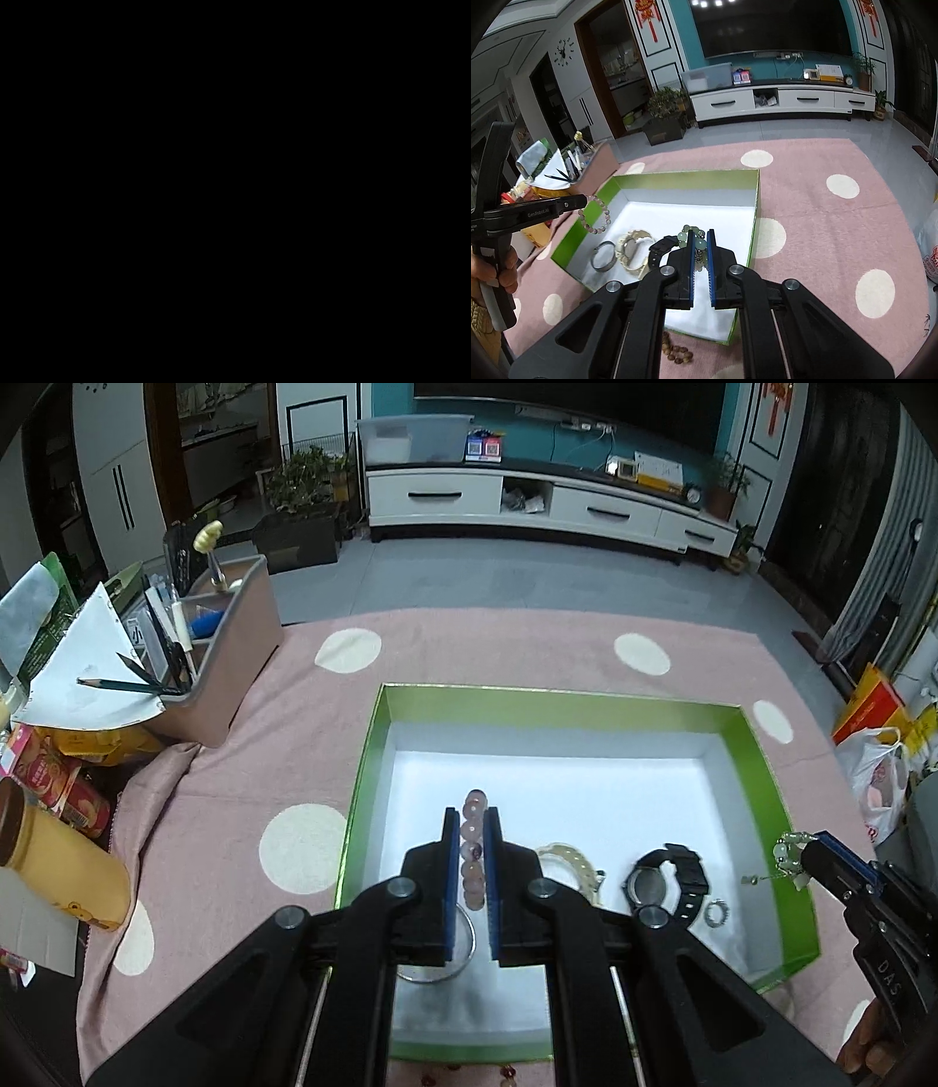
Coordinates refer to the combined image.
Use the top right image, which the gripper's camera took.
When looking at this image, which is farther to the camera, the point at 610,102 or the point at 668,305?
the point at 610,102

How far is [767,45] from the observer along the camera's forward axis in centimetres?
128.0

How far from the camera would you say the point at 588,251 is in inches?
10.31

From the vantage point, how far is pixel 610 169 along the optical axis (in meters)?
0.50

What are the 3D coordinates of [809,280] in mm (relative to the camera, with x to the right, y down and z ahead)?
(128, 109, 164)

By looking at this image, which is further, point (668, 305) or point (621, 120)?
point (621, 120)

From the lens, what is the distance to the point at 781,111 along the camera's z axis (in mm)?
1502

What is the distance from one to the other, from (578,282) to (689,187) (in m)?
0.27

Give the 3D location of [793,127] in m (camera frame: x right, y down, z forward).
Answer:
(0.836, -0.566, 1.427)

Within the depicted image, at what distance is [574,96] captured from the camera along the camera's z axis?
204.9cm

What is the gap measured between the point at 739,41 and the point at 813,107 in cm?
99.1

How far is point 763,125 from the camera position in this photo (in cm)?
157.4

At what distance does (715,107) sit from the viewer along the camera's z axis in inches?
63.77

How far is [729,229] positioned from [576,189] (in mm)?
413

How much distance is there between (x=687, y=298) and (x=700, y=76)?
179.0 centimetres

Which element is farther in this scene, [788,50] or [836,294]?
[788,50]

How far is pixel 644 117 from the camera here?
10.305 feet

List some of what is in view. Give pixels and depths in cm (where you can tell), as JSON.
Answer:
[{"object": "cream watch", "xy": [633, 248], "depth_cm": 25.2}, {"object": "silver bangle", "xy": [603, 257]}, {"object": "green bead bracelet", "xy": [700, 244]}, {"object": "brown bead string", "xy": [675, 351]}]
